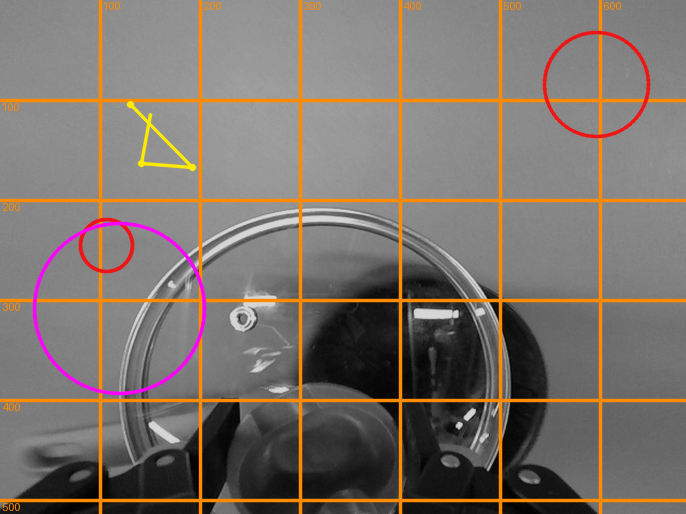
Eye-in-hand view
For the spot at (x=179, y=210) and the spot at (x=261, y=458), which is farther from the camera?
The spot at (x=179, y=210).
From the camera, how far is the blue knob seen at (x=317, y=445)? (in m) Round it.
0.14 metres.
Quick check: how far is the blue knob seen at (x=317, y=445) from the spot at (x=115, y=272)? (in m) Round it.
0.29 metres.
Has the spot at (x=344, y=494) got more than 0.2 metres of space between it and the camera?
No.
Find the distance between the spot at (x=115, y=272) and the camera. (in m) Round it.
0.35 metres.
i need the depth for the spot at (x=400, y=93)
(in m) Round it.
0.33 metres.
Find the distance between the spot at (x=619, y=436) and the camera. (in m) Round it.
0.37 metres.
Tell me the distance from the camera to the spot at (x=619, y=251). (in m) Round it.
0.35 metres.
